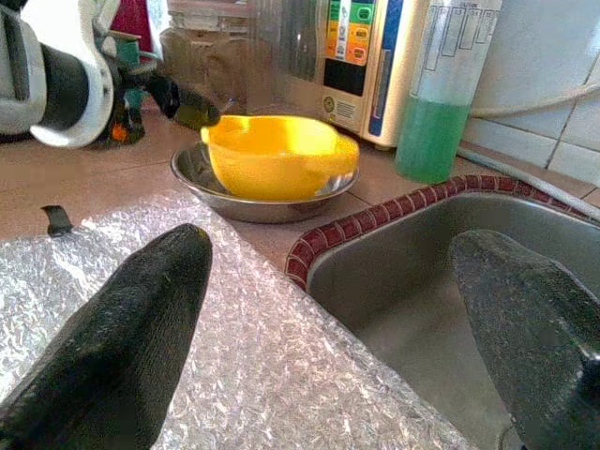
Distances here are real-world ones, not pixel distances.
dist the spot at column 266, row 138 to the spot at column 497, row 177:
26.3 cm
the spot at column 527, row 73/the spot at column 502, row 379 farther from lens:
the spot at column 527, row 73
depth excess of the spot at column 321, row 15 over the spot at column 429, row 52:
8.3 cm
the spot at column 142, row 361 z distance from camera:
6.2 cm
